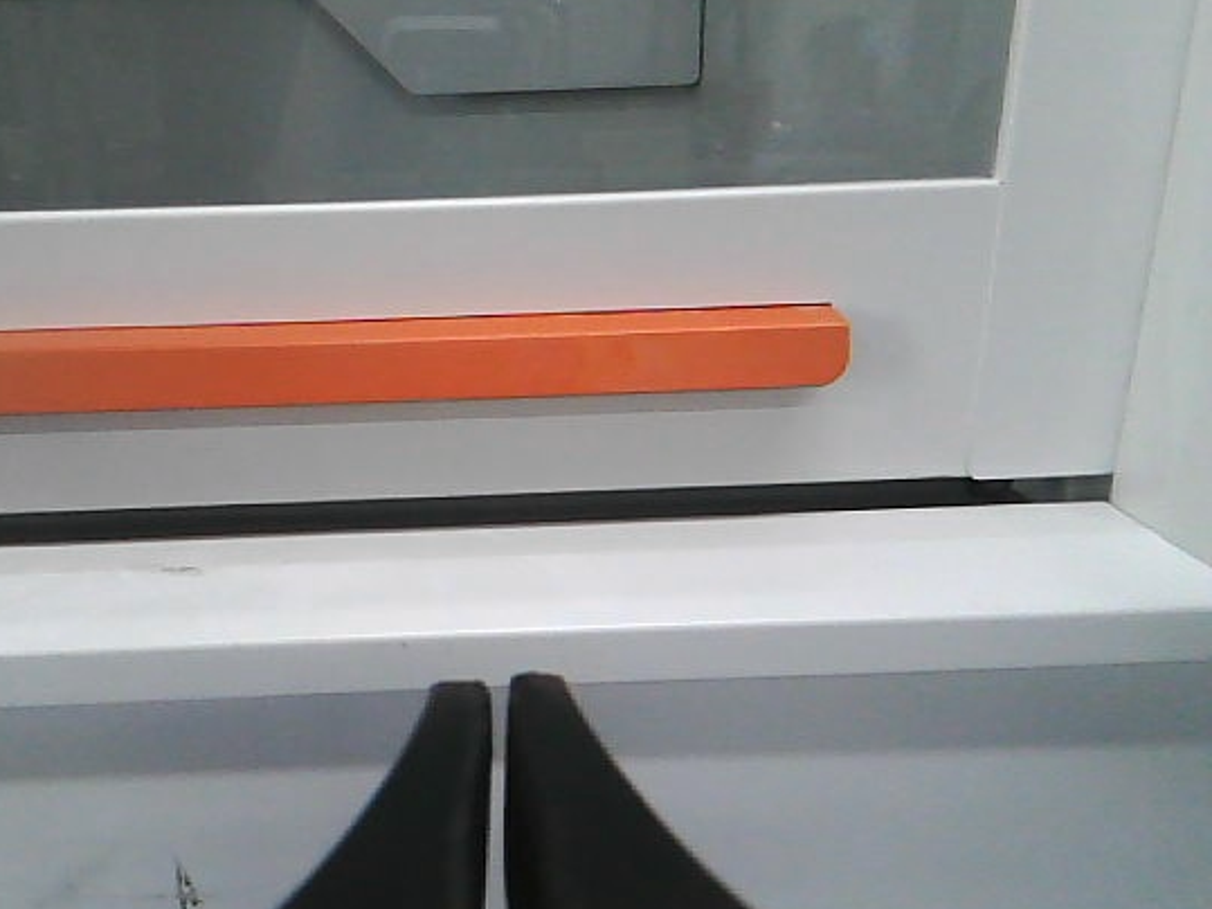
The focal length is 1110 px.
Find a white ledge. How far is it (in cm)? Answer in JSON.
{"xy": [450, 599], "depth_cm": 36.2}
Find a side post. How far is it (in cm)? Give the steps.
Position in the image: (1100, 228)
Edges: (1000, 220), (1157, 236)
Span in the image = √((1157 - 1000)² + (236 - 220)²) = 158 px
Physical span ≈ 5.2 cm
Distance = focal length × physical span / span in the image = 1110 × 5.2 / 158 = 36.5 cm
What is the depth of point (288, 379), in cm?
36.9
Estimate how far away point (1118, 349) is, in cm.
38.1
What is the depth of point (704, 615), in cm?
35.2
